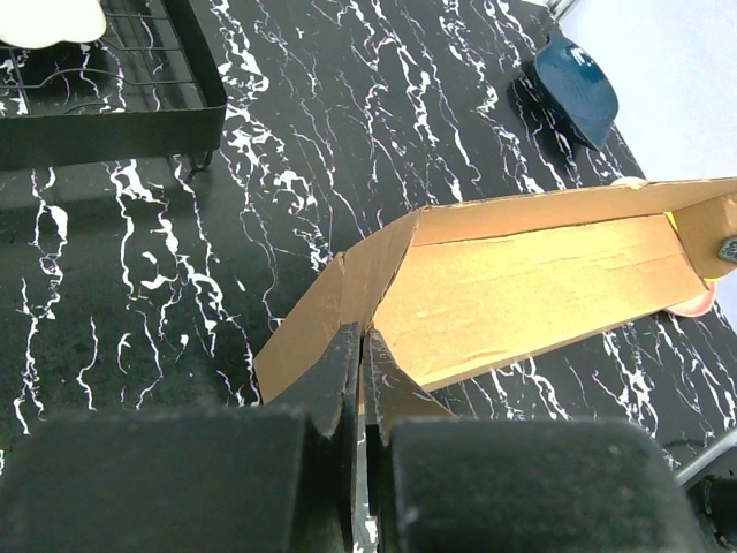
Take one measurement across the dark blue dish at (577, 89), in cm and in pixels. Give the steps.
True size ≈ 15.1 cm
Edge pixels: (541, 49), (611, 128)
Apparent size = √((611 − 541)² + (128 − 49)²) = 106 px
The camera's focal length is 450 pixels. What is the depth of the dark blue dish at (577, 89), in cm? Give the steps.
Distance = focal length × true size ÷ apparent size = 450 × 15.1 ÷ 106 = 64.1 cm
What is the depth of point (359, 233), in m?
0.421
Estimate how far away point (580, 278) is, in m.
0.239
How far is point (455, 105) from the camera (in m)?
0.557
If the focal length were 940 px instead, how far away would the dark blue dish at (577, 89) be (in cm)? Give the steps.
Distance = focal length × true size ÷ apparent size = 940 × 15.1 ÷ 106 = 133.9 cm
